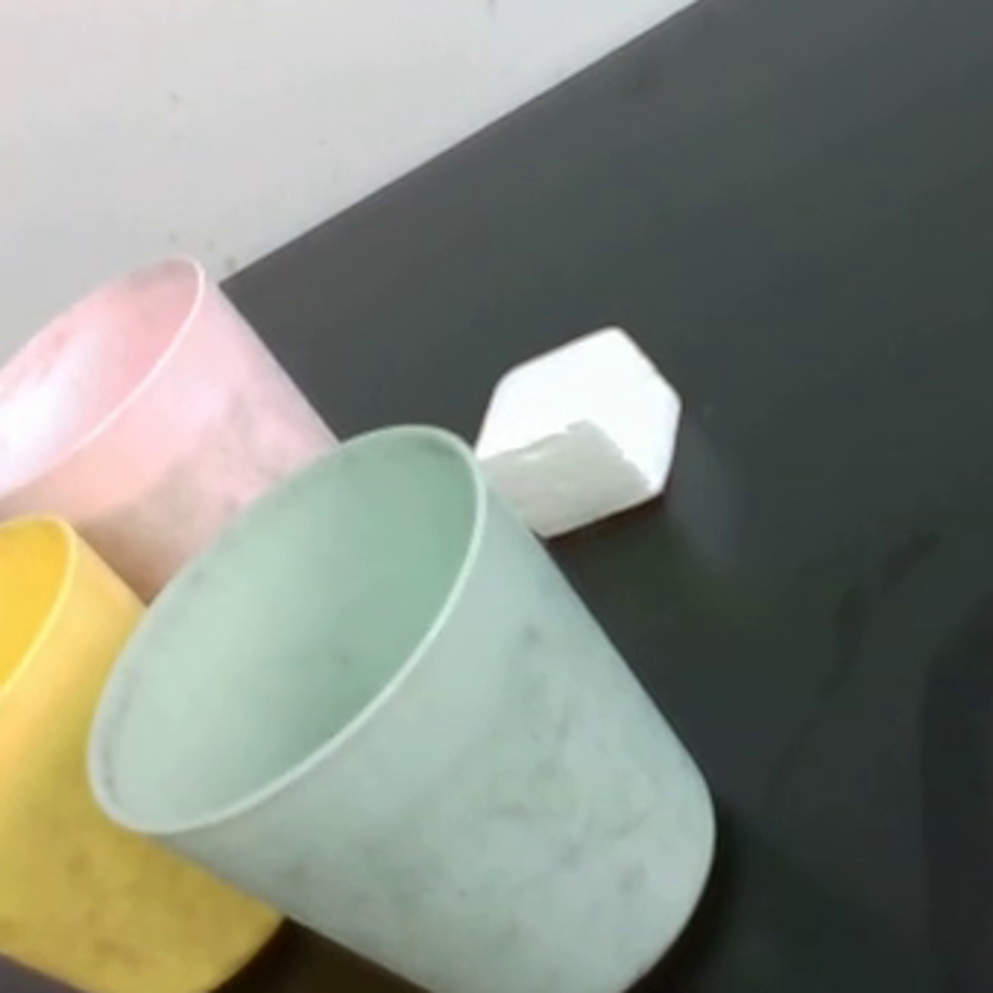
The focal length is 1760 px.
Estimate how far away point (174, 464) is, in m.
0.386
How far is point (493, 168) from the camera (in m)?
0.551
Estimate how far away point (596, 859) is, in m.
0.285
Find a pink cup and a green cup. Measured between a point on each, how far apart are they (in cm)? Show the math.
Pink cup: pixel (144, 420), depth ≈ 37.9 cm
Green cup: pixel (370, 713), depth ≈ 24.7 cm
Offset in the image plane ≈ 8.7 cm
Depth offset = 37.9 − 24.7 = 13.2 cm
Distance = √(offset in the image plane² + depth offset²) = √(8.7² + 13.2²) = 15.8 cm
